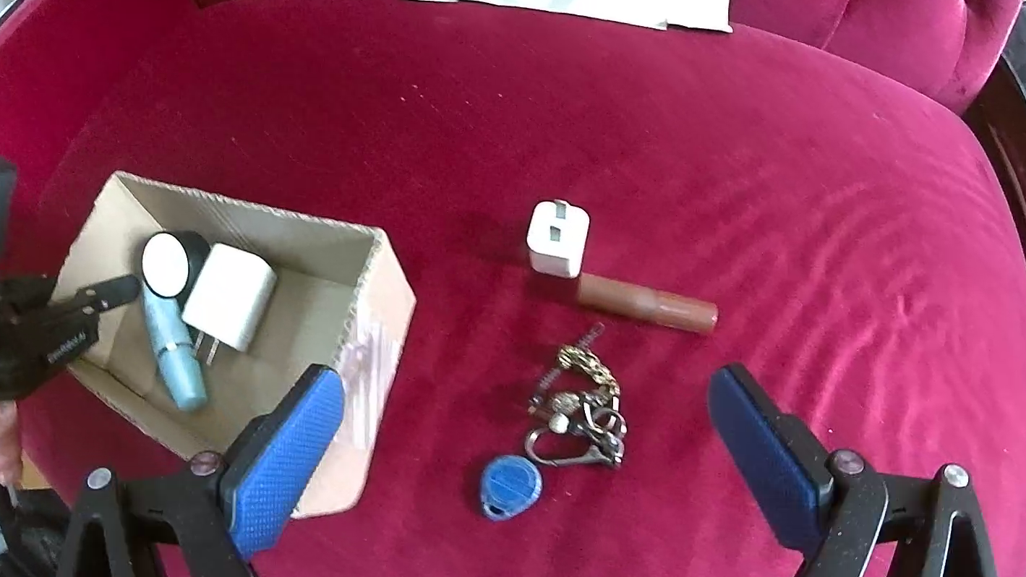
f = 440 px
Reading the photo as a north-up map, which of the blue key fob or the brown tube would you reach first when walking in from its northern edge?

The brown tube

Would nudging the camera leftward bring the box at pixel 310,313 closer to the middle of the view?

Yes

